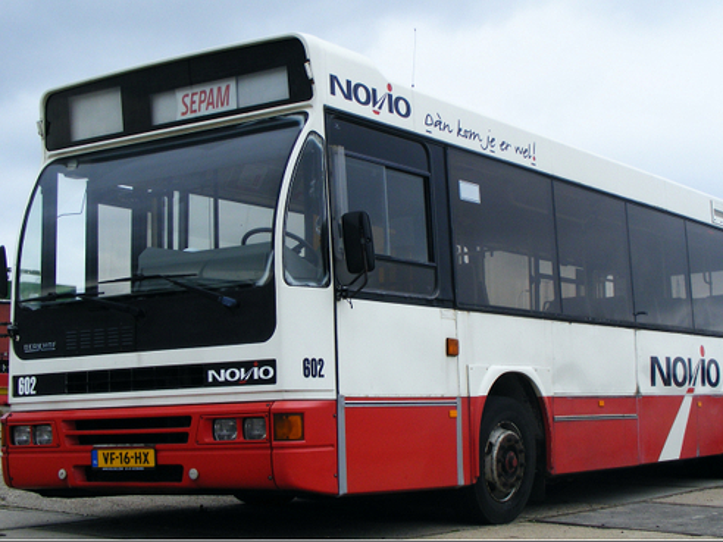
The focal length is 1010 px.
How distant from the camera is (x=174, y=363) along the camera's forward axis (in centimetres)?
651

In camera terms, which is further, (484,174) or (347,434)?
(484,174)

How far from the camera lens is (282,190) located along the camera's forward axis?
629cm

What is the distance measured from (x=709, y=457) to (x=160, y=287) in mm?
8165

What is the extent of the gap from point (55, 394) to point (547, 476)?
409 centimetres

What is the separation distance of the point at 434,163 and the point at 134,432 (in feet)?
9.64

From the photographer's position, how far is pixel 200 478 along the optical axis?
248 inches

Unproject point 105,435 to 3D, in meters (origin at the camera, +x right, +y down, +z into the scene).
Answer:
(-1.70, 1.09, 6.79)

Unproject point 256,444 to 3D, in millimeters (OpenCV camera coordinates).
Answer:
(-629, 1039, 6117)

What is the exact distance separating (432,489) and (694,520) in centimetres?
238

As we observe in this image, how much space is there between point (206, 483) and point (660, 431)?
5601 mm

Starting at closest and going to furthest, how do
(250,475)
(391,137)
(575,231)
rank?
1. (250,475)
2. (391,137)
3. (575,231)

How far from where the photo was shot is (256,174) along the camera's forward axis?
6.59m

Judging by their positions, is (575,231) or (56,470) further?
(575,231)

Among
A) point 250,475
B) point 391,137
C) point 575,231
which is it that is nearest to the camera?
point 250,475

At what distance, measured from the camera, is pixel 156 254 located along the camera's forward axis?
672cm

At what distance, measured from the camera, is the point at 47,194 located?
7.49 meters

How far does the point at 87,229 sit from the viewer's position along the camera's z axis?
718 cm

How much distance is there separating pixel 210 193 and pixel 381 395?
1740 mm

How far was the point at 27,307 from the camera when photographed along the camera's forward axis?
23.9 ft

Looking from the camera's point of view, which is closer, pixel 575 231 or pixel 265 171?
pixel 265 171

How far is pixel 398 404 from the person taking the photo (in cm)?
683

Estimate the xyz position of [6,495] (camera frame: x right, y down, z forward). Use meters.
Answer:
(-3.32, 2.11, 9.65)
